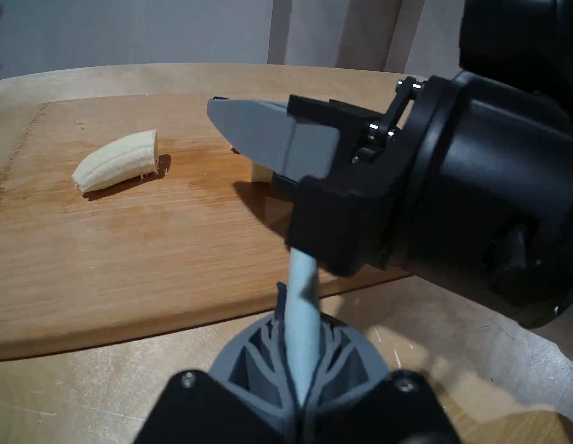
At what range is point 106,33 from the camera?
1.229 meters

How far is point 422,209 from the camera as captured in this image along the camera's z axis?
0.326 feet

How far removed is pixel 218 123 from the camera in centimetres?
14.8

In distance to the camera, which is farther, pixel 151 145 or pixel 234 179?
pixel 234 179

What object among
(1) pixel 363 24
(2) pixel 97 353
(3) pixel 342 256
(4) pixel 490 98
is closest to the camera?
(3) pixel 342 256

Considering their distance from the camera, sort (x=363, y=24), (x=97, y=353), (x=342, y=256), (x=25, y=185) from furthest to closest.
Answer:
(x=363, y=24), (x=25, y=185), (x=97, y=353), (x=342, y=256)

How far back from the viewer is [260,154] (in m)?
0.134

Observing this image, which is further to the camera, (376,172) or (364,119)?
(364,119)

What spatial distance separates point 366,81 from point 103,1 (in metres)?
1.284

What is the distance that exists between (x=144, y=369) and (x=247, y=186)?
12.4cm

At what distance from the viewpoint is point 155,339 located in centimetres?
14.0

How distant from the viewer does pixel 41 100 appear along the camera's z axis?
1.053 feet

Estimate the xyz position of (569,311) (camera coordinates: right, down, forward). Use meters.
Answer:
(0.094, 0.030, 0.086)

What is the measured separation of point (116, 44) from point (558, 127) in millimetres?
1633

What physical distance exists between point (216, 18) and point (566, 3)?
4.681ft

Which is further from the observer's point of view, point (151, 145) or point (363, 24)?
point (363, 24)

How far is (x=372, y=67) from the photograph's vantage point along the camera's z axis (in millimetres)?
1783

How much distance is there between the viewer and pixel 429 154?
9.0 centimetres

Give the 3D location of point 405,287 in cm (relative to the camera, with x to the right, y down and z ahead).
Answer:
(7.1, 4.0, 18.1)

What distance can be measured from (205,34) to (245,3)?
0.206m

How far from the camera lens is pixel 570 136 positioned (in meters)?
0.085

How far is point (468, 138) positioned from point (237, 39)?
1.450 metres

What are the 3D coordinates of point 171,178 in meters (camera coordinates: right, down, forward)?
(-0.076, -0.029, 0.204)
